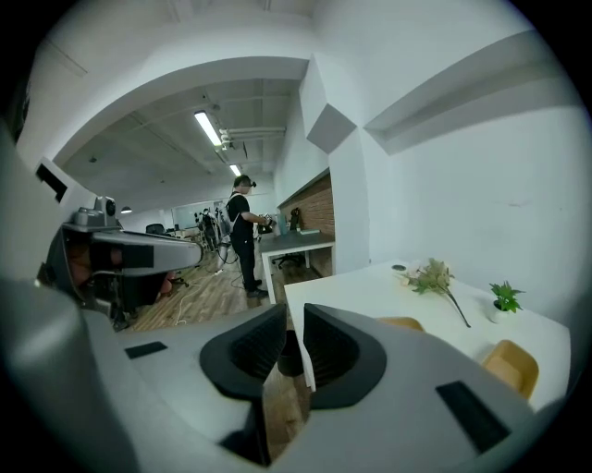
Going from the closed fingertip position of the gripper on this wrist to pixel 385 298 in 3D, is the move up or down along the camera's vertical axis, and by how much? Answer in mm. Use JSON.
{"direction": "down", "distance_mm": 150}

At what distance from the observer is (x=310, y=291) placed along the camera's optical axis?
490mm

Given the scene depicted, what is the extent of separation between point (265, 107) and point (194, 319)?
11.410 ft

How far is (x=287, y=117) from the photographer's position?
2.197 meters

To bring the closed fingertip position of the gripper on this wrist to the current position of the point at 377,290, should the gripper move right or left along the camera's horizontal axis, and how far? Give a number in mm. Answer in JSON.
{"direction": "right", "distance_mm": 297}

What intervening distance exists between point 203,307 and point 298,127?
9.106 ft

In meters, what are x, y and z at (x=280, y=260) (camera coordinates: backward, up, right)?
(-2.895, -0.550, -0.282)

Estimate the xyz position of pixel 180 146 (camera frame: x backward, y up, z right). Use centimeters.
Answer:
(-268.1, 231.7, -295.8)

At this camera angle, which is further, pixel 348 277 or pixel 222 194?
pixel 222 194

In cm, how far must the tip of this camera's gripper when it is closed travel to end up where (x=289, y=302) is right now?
37.2

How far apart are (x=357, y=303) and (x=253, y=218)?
1458 millimetres

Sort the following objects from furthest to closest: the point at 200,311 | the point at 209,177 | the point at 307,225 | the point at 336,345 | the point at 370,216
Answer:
the point at 209,177 → the point at 307,225 → the point at 200,311 → the point at 370,216 → the point at 336,345

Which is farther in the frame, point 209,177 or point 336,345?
point 209,177

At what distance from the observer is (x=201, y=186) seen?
437.9 centimetres

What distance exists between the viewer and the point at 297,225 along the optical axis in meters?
2.272

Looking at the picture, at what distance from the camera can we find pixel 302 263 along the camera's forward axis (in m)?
2.849

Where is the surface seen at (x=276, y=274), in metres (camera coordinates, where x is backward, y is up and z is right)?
(-2.435, -0.717, -0.323)

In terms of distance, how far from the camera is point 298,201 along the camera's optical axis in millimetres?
2818

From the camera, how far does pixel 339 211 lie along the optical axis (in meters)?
0.967

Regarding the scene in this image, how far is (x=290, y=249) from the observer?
4.227 ft

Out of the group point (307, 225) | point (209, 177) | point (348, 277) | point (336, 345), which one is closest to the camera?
point (336, 345)

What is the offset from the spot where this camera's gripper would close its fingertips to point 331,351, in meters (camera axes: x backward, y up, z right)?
(0.034, -0.022, 0.031)

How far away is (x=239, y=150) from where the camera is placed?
3439mm

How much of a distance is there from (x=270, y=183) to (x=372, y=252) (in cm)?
515.2

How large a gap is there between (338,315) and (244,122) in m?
3.585

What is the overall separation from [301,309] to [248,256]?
4.854 feet

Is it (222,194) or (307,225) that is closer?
(307,225)
